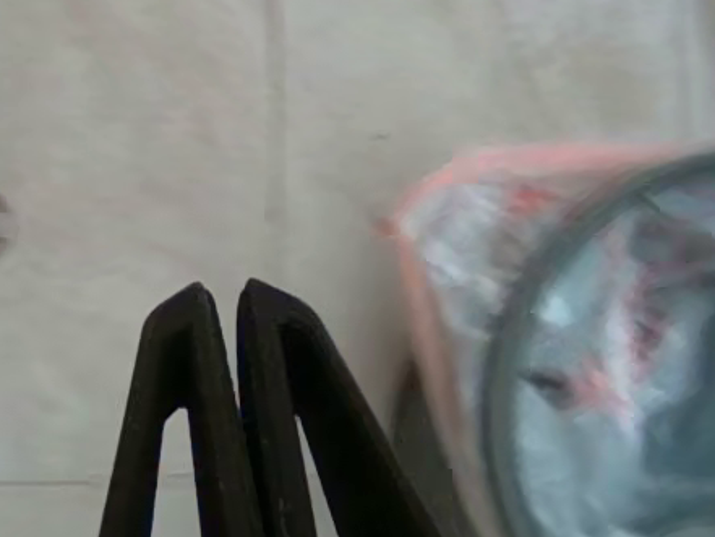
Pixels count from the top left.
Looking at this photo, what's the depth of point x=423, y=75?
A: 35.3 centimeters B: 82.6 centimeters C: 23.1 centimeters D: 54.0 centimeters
B
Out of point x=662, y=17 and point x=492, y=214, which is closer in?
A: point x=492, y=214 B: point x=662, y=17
A
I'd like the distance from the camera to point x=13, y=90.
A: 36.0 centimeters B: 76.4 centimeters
B
